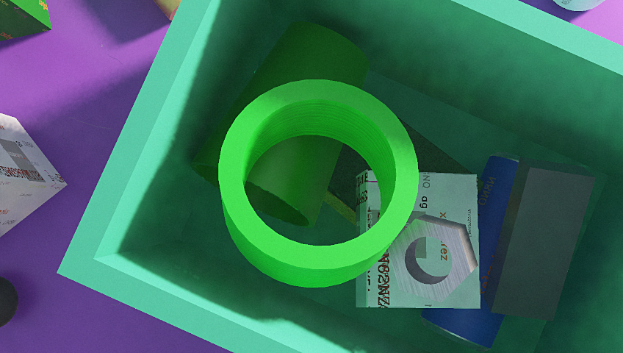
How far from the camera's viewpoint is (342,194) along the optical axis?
1.592 feet

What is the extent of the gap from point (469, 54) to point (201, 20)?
156 millimetres

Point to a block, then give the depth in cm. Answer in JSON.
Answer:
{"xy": [538, 238], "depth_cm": 46.2}

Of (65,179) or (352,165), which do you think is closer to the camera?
(352,165)

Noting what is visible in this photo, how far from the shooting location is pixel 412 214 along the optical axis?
448mm

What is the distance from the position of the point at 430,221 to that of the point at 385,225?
0.110 feet

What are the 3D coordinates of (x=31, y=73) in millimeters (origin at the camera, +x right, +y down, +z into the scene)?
(-213, -78, 561)

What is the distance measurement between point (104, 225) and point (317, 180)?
0.449 feet

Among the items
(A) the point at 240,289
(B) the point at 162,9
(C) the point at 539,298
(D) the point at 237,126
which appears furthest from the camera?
(B) the point at 162,9

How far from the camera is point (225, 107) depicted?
50.5 centimetres

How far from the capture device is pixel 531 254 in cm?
46.5

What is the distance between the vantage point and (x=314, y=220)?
1.437 feet

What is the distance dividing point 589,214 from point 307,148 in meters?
0.251

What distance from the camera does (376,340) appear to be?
483 millimetres

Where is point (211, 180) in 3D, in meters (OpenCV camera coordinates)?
(-0.064, 0.003, 0.474)

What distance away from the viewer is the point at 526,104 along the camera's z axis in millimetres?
460

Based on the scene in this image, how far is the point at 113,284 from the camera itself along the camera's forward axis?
0.335 metres

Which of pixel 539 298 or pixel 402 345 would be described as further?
pixel 402 345
